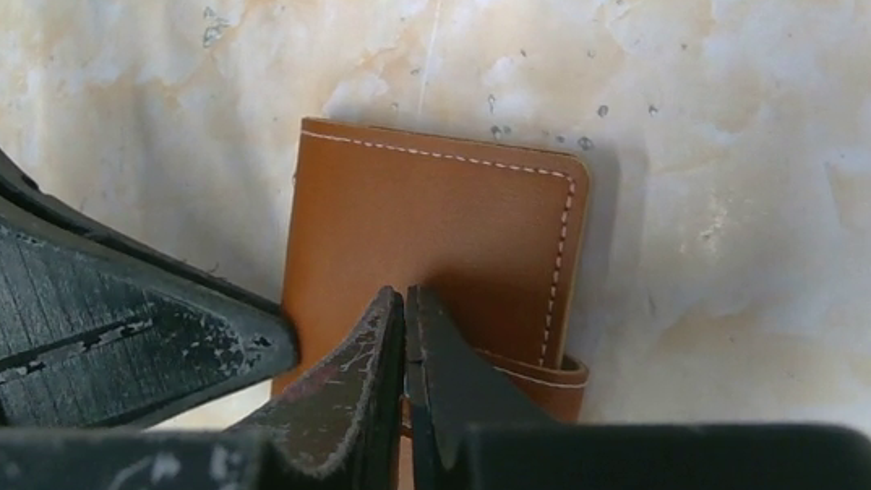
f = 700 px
Measure how far the brown leather card holder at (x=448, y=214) is from the gripper's fingertips. Report lengths in cm. 2.0 centimeters
